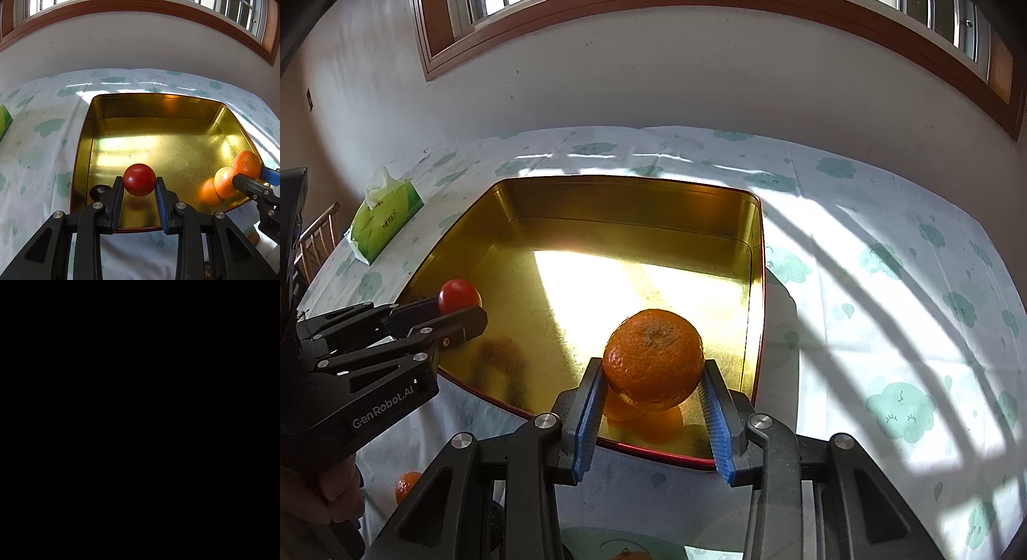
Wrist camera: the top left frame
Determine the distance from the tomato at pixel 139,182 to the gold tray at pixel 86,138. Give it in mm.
The tomato at pixel 139,182 and the gold tray at pixel 86,138 sit about 91 millimeters from each other.
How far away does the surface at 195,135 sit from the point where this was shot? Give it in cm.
The estimated depth of the surface at 195,135 from the camera is 21.4 centimeters.
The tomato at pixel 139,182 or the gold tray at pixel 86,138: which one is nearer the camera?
In this photo, of the tomato at pixel 139,182 and the gold tray at pixel 86,138, the one closer to the camera is the tomato.
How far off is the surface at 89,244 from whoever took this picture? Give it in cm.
Along the camera's viewing axis, the surface at 89,244 is 4.3 centimeters out.
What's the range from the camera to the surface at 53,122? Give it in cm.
Seen from the camera, the surface at 53,122 lies at a depth of 21.0 centimeters.
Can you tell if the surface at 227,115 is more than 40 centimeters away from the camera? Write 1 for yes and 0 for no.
0
